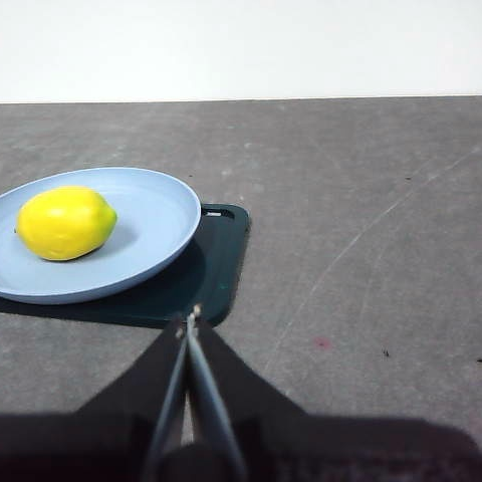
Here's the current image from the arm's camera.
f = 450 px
- The black tray at pixel (215, 271) is fixed in place; which horizontal direction should the lemon be shifted to reach it?
- right
- Along the horizontal axis of the image, is the lemon left or right of the plate at pixel (150, 226)?
- left
- Is the width of the lemon smaller than 0.048 metres? (Y/N)
- N
